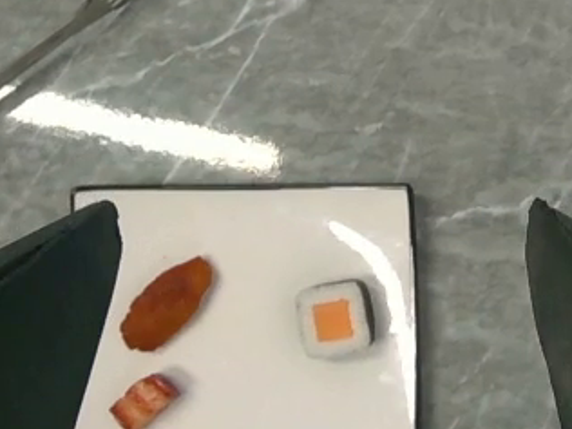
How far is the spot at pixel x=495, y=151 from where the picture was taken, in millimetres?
Around 437 millimetres.
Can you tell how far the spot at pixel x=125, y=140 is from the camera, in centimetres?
About 48.0 centimetres.
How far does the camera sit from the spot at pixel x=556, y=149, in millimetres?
431 millimetres or so.
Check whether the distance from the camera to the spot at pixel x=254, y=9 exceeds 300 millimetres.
yes
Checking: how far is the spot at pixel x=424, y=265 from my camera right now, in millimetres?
441 millimetres.
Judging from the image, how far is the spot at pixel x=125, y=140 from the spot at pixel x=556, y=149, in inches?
It comes to 11.0 inches.
